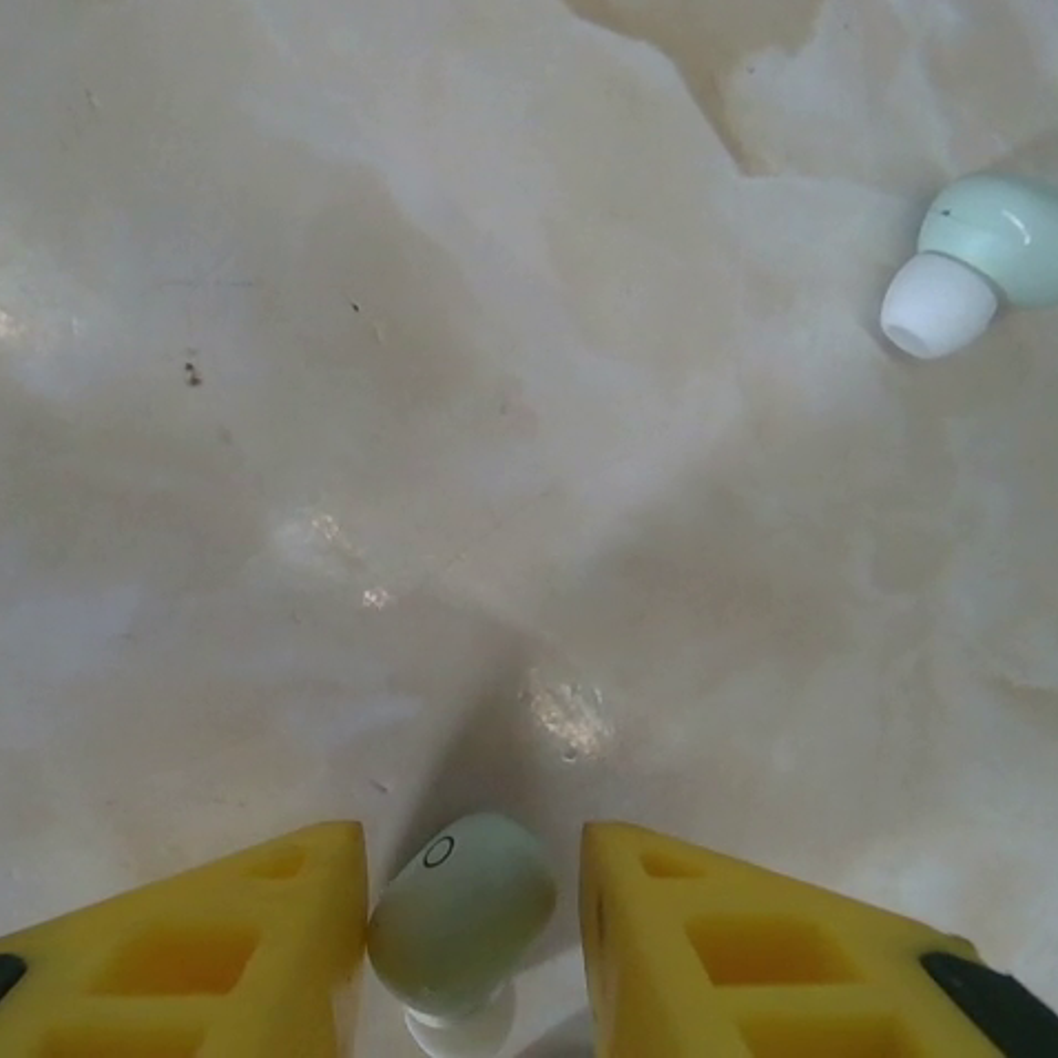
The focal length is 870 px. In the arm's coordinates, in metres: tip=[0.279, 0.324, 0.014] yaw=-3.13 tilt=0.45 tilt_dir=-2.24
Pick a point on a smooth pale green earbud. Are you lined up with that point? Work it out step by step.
Smooth pale green earbud: at (1012, 240)
Where the gripper would land: (475, 865)
Gap right in the picture: about 0.063 m
Gap up in the picture: about 0.068 m
Picture right, in the arm's axes = (cos(yaw), sin(yaw)) = (cos(-3.13), sin(-3.13)) = (-1.000, -0.012)
Picture up, in the arm's axes = (-sin(yaw), cos(yaw)) = (0.012, -1.000)
Move = gap right * picture right + gap up * picture up = 0.063 * (-1.000, -0.012) + 0.068 * (0.012, -1.000) = (-0.062, -0.069) m
Goal = tip + move = (0.279, 0.324) + (-0.062, -0.069) = (0.217, 0.255) m
Distance to move = sqrt((-0.062)^2 + (-0.069)^2) = 0.093 m
Lined up (within 0.02 m)? 0.093 >= 0.02, so no
